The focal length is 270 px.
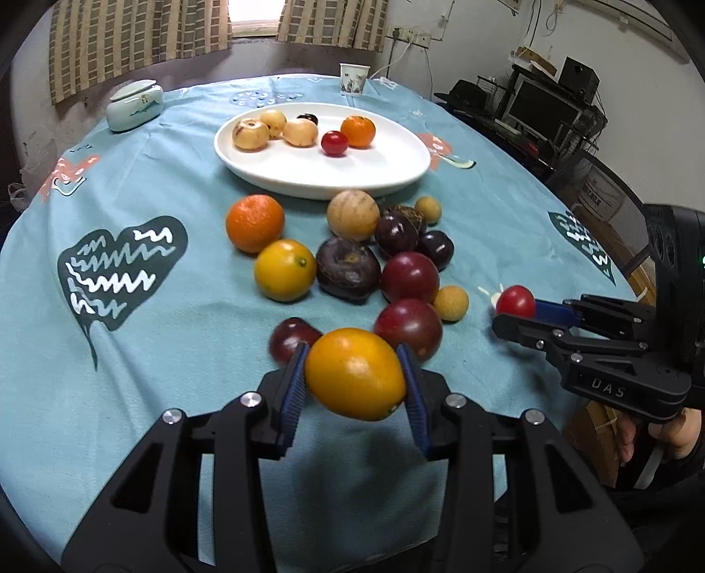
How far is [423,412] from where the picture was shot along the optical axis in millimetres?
75

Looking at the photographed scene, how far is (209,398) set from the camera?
0.404 ft

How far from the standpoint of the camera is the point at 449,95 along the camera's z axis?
3.679ft

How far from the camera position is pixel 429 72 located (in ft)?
3.63

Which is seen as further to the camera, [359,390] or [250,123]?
[250,123]

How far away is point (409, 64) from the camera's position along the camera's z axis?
1.05 meters

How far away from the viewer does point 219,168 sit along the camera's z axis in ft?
0.86

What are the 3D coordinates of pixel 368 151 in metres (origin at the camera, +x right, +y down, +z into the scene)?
(0.021, -0.167, 0.326)

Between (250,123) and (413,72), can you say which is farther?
(413,72)

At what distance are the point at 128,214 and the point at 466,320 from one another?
324 mm

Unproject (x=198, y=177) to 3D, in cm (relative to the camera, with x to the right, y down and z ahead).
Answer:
(-16.9, -11.3, 24.9)

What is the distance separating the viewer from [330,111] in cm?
36.3

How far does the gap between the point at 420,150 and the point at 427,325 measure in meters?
0.26

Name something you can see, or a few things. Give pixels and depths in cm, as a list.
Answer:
- yellow-orange fruit [355, 375]: 9.2 cm

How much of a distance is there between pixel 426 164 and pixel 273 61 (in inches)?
43.56

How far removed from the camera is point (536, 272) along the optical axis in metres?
0.24

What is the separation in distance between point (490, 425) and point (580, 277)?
312mm

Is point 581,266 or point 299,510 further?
point 581,266
